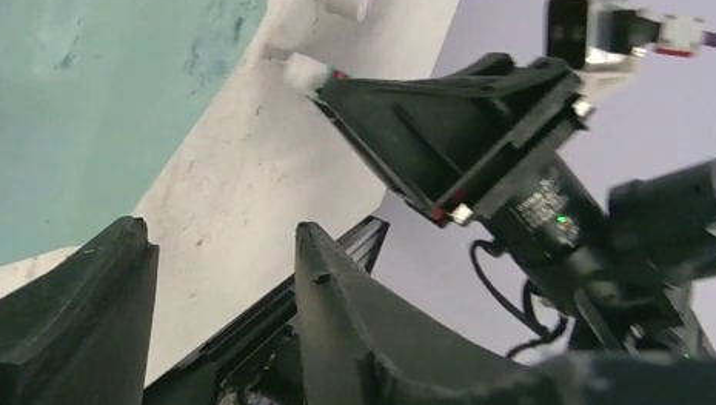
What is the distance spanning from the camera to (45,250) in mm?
242

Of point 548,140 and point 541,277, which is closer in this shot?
point 548,140

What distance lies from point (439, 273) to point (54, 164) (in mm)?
672

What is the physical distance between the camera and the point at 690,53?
367mm

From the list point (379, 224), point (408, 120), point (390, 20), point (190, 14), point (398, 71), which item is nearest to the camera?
point (190, 14)

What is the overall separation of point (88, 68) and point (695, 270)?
0.308 metres

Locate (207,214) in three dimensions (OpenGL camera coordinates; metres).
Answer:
(-0.085, -0.007, -0.368)

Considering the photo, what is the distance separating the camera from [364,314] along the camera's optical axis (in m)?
0.093

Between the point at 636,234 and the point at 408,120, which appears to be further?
the point at 636,234

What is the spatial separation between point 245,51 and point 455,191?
0.408 ft

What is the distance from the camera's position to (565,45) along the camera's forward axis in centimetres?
38.4

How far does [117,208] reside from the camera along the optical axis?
27.8 cm

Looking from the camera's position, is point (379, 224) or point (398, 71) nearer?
point (398, 71)

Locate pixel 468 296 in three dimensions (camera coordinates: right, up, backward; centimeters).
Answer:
(12.9, -11.2, -84.8)

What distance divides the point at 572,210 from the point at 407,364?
0.321m

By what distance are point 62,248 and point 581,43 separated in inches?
11.25

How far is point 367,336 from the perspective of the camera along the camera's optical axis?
0.279 ft

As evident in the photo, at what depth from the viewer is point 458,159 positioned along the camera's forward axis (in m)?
0.347

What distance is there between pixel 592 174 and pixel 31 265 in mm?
649

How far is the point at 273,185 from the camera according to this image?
1.451 ft

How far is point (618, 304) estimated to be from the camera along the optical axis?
391 mm

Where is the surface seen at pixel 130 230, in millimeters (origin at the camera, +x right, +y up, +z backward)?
(-46, -6, -130)

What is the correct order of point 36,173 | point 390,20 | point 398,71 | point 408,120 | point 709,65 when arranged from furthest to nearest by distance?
1. point 709,65
2. point 398,71
3. point 390,20
4. point 408,120
5. point 36,173
